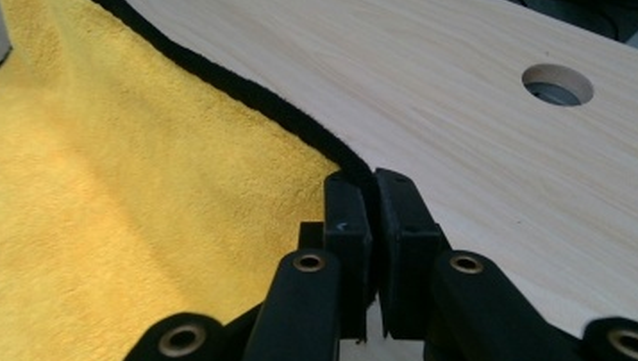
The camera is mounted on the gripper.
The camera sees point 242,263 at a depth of 17.8 centimetres.
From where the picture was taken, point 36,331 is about 18.9 centimetres away.
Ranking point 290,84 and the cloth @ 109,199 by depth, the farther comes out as point 290,84.
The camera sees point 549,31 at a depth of 32.5 centimetres.
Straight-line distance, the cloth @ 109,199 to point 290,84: 14.6 centimetres.
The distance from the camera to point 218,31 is 34.5 centimetres.
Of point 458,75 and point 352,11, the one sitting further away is point 352,11.
